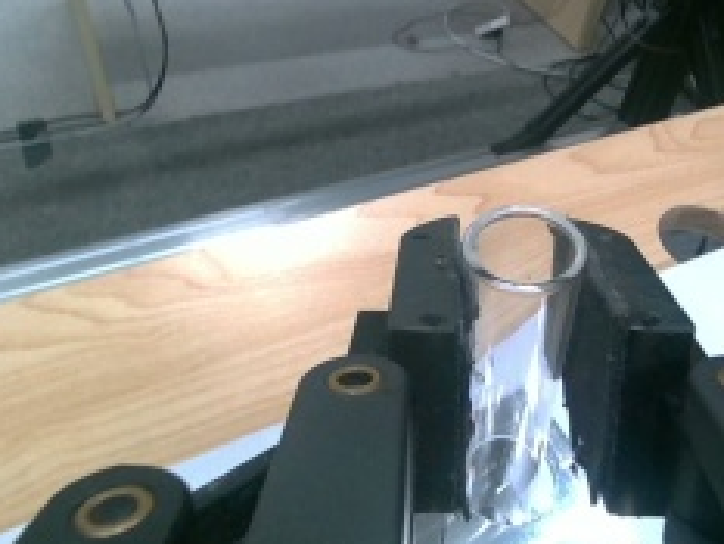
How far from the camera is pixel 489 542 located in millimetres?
96

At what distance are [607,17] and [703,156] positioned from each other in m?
1.467

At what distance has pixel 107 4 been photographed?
59.70 inches

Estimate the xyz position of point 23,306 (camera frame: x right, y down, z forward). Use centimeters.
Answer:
(-12.6, 1.3, 26.8)

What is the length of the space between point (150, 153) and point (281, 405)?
4.112 feet

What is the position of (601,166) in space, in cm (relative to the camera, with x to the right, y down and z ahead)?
(12.5, -5.5, 33.8)

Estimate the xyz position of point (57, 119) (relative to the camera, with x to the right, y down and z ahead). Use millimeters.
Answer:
(-622, -315, 1461)

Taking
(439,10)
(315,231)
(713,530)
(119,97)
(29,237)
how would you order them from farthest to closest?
(439,10), (119,97), (29,237), (315,231), (713,530)

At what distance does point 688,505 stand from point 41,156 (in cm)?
147.8

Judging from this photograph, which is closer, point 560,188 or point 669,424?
point 669,424

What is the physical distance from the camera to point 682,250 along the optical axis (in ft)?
0.979

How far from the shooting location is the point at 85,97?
59.88 inches

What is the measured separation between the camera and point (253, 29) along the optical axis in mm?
1742

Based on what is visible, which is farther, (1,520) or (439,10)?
(439,10)

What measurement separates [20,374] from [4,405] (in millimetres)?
12

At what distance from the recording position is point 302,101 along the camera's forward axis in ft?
5.040

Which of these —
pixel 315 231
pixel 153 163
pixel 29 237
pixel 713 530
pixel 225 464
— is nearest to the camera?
pixel 713 530

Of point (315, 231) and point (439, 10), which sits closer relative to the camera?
point (315, 231)

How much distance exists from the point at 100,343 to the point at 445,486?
0.204 metres

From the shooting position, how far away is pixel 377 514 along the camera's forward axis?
2.12 inches

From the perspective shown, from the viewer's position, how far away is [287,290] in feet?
0.908

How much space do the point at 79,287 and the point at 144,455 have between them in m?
0.082

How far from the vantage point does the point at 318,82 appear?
1590mm
